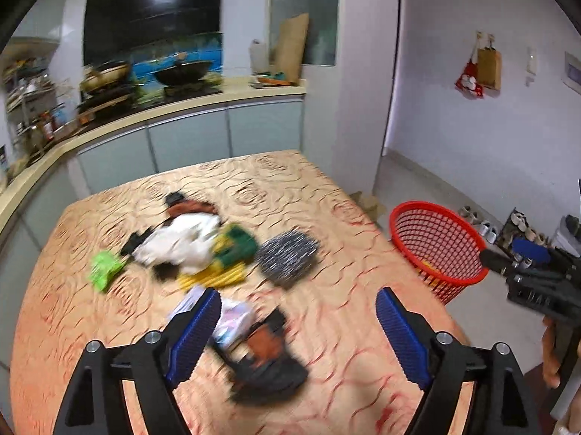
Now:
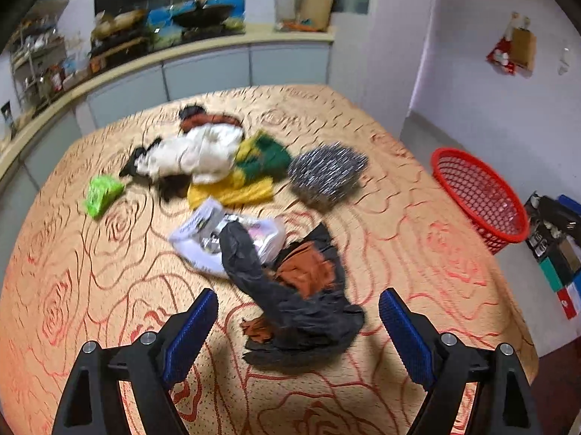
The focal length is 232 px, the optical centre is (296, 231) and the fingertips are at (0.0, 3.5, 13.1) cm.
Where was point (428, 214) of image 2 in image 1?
[378, 279]
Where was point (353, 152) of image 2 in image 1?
[307, 238]
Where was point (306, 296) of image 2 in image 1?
[263, 362]
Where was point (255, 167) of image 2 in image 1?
[230, 256]
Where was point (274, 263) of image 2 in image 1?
[246, 335]
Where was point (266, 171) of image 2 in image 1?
[238, 258]
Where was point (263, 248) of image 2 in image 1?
[238, 325]
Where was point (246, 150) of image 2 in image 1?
[222, 242]
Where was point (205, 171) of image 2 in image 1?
[191, 264]
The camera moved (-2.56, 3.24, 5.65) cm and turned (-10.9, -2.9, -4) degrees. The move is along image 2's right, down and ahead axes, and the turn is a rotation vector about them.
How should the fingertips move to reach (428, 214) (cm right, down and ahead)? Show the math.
In image 1: (378, 279)
Lens distortion: too large to triangulate
Depth ≈ 21.3 cm
Right of the camera ≈ 13.7 cm
Down from the camera ≈ -1.8 cm
Offset = (right, down, depth) - fingertips = (13.7, -1.8, 21.3) - (0.0, 3.5, 13.1) = (13.7, -5.3, 8.2) cm
Would closing now pinch that exact spot? no
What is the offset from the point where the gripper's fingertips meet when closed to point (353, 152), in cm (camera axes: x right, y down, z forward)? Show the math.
In image 1: (307, 238)
Lens distortion: too large to triangulate
Depth ≈ 20.5 cm
Right of the camera ≈ 5.3 cm
Down from the camera ≈ -7.4 cm
Offset = (right, down, depth) - fingertips = (5.3, -7.4, 20.5) - (0.0, 3.5, 13.1) = (5.3, -10.9, 7.4) cm
Would closing now pinch that exact spot? no
